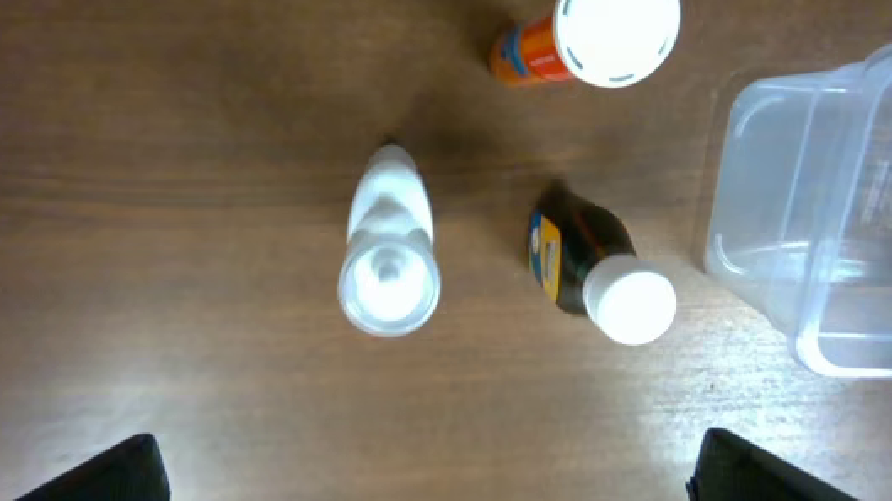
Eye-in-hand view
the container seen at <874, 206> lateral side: right
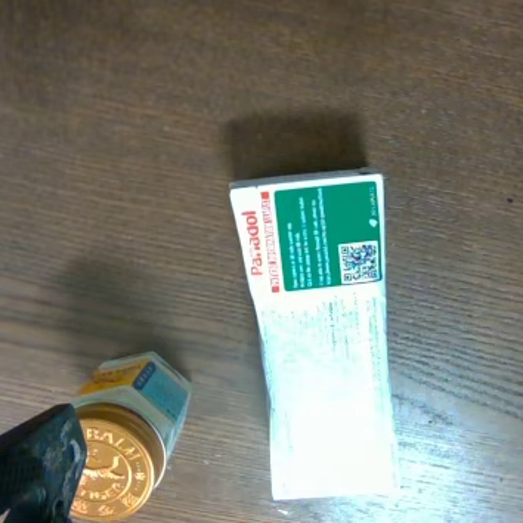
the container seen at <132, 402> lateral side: left
